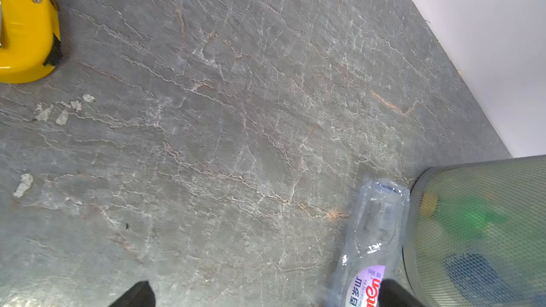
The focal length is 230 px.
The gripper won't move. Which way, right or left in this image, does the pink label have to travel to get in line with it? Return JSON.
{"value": "left"}
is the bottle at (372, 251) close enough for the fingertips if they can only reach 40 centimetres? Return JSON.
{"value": true}
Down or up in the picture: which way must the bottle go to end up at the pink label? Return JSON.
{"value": "down"}
